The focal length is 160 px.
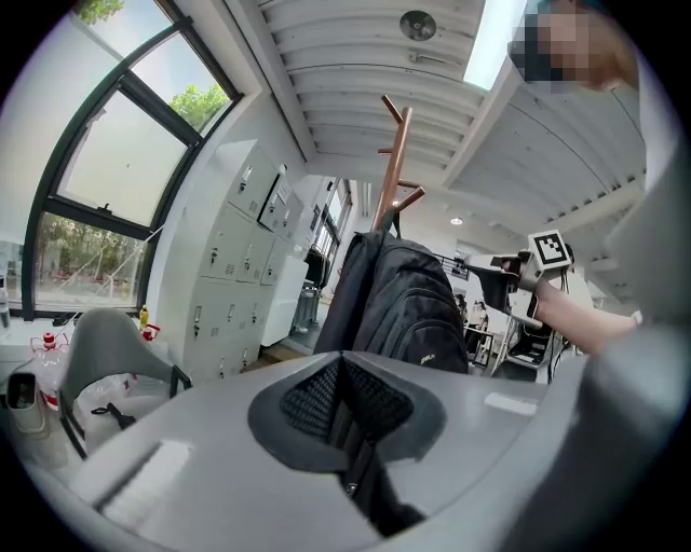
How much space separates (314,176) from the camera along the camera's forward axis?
98.15 inches

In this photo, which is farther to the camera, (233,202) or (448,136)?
(448,136)

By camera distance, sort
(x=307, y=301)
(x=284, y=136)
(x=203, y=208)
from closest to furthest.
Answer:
(x=203, y=208) < (x=284, y=136) < (x=307, y=301)

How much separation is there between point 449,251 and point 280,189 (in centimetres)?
577.3

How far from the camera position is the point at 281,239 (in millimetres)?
1440

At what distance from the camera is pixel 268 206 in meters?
1.09

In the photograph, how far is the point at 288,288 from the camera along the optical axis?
1822mm

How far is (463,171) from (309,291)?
268.9cm

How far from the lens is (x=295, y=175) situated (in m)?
1.98

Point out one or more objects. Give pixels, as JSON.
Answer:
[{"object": "backpack", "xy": [405, 307]}]

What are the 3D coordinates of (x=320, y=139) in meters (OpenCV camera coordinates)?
(-0.297, -1.818, 1.850)

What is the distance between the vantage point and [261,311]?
56.94 inches

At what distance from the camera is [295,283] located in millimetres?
1942

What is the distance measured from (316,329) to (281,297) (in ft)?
4.40

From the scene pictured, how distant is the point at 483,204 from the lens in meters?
1.68

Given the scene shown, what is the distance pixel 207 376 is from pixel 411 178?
9.481 ft

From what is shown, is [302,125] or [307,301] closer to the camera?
[302,125]

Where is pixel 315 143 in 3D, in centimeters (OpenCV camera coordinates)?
(-36.9, -182.4, 193.9)
